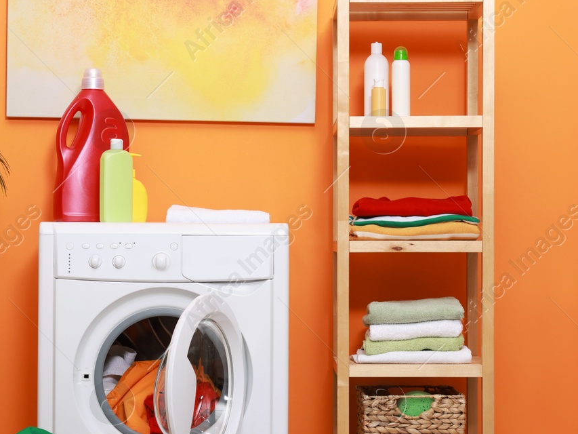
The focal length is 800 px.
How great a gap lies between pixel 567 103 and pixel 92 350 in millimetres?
1511

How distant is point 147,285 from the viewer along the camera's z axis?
1.91 m

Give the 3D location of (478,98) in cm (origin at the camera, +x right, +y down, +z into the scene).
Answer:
(53, -33, 229)

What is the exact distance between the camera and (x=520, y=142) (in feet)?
7.79

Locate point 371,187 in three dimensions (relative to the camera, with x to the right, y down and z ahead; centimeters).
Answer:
(24, -8, 235)

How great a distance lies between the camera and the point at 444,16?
2336 millimetres

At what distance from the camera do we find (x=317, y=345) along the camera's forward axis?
91.0 inches

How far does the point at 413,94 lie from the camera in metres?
2.38

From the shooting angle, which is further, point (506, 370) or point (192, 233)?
point (506, 370)

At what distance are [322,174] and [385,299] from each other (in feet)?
1.33

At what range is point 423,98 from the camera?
2.37 metres

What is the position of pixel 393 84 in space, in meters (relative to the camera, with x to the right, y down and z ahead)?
(0.28, -0.36, 2.20)

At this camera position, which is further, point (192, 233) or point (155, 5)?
point (155, 5)

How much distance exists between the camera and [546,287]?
236 centimetres

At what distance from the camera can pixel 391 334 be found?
206 centimetres

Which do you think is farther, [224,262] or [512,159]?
[512,159]

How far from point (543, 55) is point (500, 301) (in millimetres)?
719

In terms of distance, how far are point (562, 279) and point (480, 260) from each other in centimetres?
39

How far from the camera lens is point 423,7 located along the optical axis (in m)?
2.20

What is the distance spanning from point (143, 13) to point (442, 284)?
1.16 m

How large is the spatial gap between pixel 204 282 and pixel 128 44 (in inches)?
30.9
